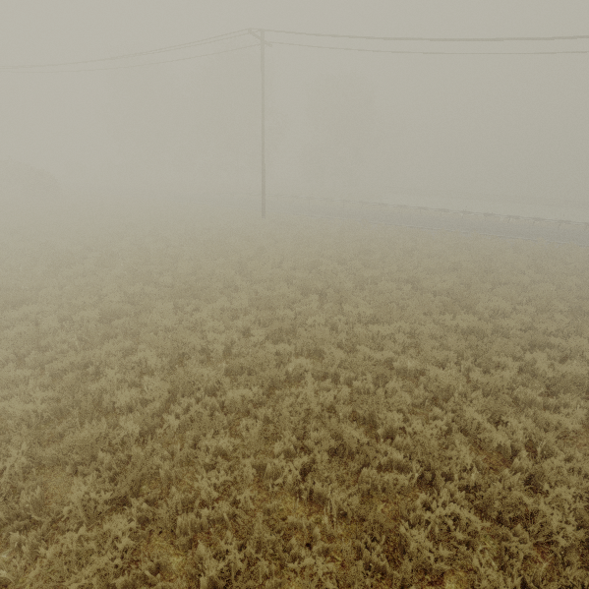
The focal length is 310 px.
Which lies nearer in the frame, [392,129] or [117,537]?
[117,537]

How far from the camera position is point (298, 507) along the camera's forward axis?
15.8 ft

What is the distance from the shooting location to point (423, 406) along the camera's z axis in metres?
6.78

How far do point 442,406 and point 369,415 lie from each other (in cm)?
169

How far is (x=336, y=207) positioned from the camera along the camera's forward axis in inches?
1302

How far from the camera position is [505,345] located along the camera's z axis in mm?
8980

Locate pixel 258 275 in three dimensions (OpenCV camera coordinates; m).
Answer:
(-1.45, -0.76, 12.73)

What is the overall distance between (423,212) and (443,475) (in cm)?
3387

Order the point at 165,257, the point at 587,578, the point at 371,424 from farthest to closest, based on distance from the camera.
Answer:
1. the point at 165,257
2. the point at 371,424
3. the point at 587,578

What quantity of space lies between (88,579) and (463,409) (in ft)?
20.5

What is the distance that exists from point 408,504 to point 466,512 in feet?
2.87

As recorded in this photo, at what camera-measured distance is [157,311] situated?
9.97 m

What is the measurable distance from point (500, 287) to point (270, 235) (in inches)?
478

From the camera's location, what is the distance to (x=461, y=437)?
18.5ft

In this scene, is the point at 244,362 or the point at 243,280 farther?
the point at 243,280

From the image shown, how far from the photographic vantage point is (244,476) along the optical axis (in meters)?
4.75

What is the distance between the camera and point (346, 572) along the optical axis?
408 cm

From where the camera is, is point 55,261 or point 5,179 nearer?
point 55,261

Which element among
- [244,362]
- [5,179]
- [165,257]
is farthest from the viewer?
[5,179]

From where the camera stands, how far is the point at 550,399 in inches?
268

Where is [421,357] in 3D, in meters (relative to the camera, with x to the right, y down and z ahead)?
(3.22, 1.59, 7.90)
